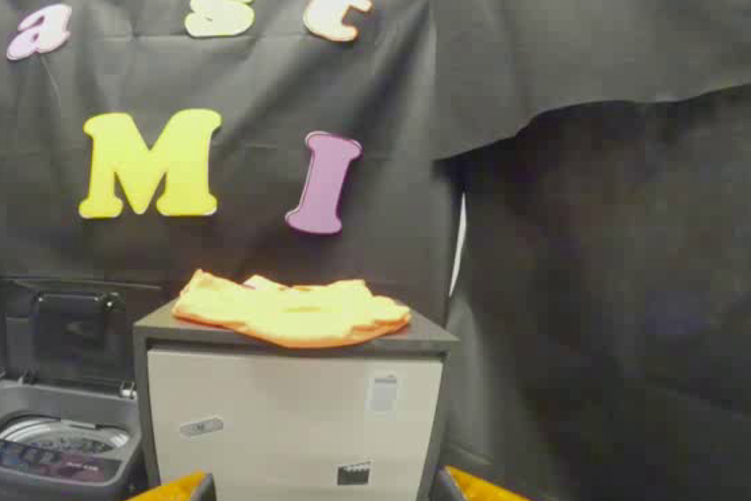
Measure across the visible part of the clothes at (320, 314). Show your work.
Real size ≈ 29.1 cm
Edges: (172, 306), (410, 319)
Size in pixels = √((410 - 172)² + (319 - 306)²) = 238 px
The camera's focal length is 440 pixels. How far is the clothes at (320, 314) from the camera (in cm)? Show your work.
Distance = focal length · real size / size in pixels = 440 · 29.1 / 238 = 53.8 cm
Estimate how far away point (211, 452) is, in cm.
51.6
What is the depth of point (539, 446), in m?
0.771
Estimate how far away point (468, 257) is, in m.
1.046
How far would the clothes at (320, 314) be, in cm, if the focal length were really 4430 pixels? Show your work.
Distance = focal length · real size / size in pixels = 4430 · 29.1 / 238 = 541.7 cm
